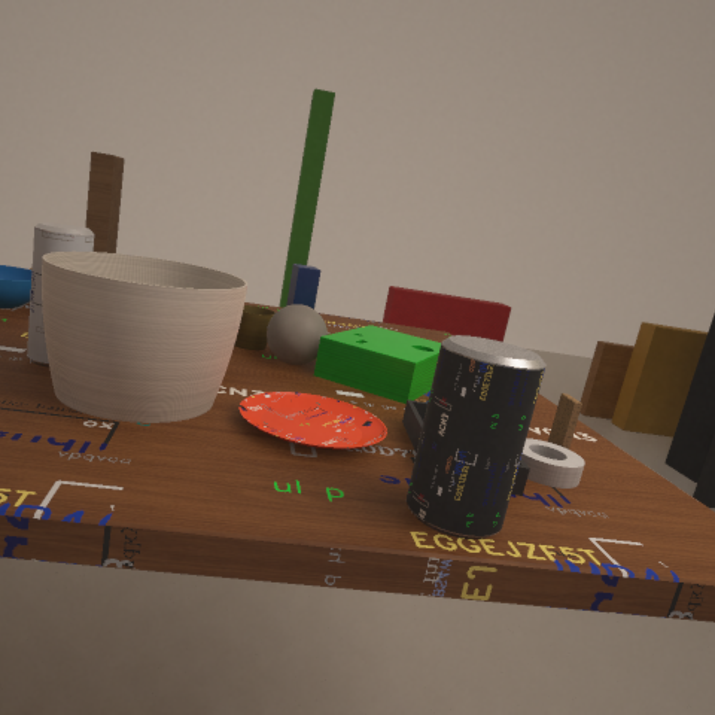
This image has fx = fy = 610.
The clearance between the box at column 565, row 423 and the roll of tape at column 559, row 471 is 2.3 cm.
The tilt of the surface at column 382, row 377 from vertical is 0°.
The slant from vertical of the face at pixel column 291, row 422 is 90°.
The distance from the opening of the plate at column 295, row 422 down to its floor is 0.8 cm.
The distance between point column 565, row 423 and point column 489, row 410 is 24.7 cm.
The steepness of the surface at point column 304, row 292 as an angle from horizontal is 90°.
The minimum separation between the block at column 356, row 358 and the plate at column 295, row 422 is 9.1 cm.
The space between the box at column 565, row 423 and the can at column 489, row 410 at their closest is 17.5 cm.
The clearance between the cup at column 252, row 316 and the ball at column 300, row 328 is 1.8 cm.
